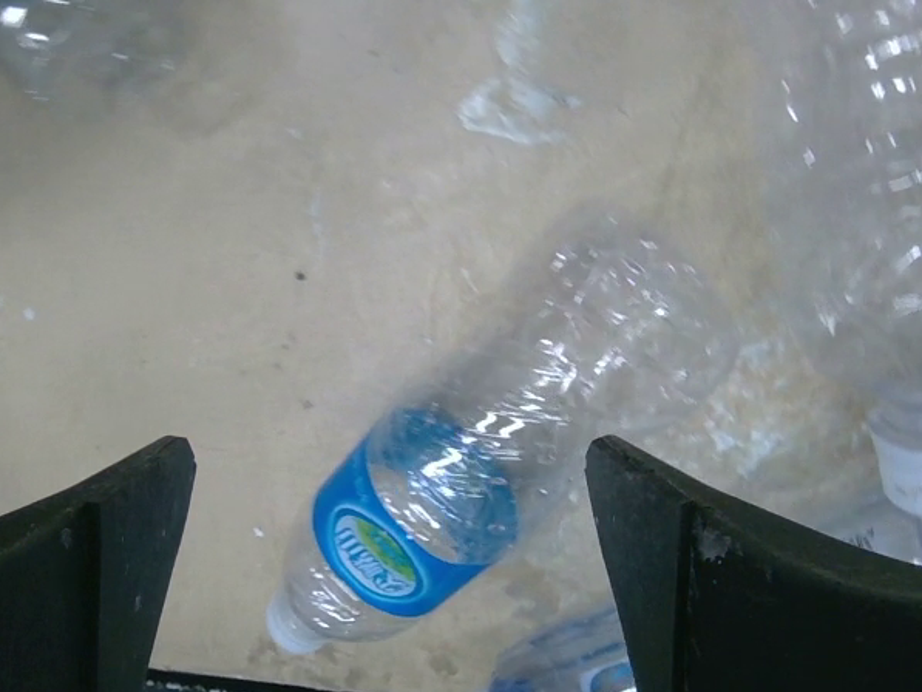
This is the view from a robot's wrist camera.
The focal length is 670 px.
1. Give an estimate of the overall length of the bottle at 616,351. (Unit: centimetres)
18.1 cm
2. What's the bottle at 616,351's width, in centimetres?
7.0 cm
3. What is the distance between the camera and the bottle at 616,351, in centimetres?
22.2 cm
